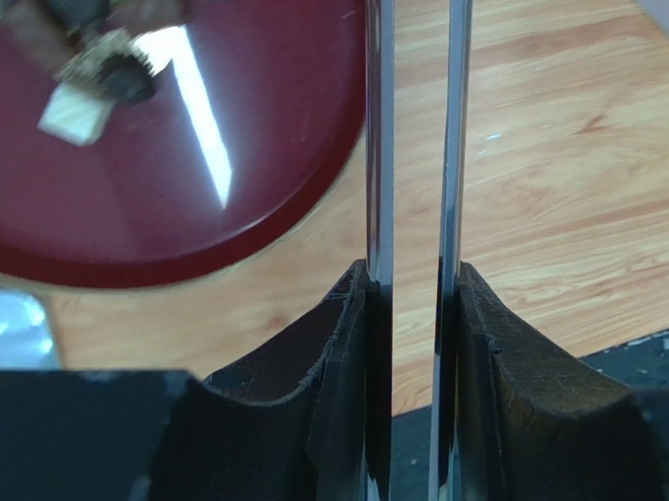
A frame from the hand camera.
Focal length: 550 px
If a pan meant to centre the plate at pixel <135, 211> went the wrong way, which edge of the view would the plate at pixel <135, 211> drift toward, left or right?

left

If you kept only the pixel columns with index above width / 2, would the part of the plate at pixel <135, 211> still be visible?

no

